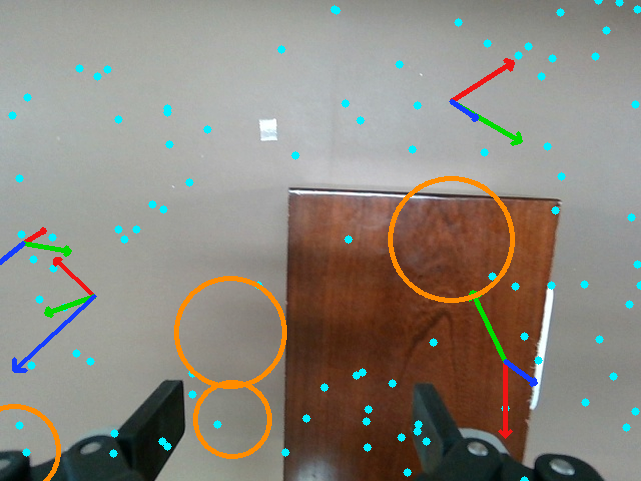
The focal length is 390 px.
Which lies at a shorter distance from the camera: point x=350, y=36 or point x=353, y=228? point x=353, y=228
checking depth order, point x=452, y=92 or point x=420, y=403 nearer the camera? point x=420, y=403
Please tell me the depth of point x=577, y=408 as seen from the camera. 24.4 inches
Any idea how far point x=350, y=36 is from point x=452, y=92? 6.4 inches
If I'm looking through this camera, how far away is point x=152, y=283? 23.9 inches
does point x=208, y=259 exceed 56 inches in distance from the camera nope
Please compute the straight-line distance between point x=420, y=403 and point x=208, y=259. 19.9 inches
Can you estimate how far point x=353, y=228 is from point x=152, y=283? 15.3 inches
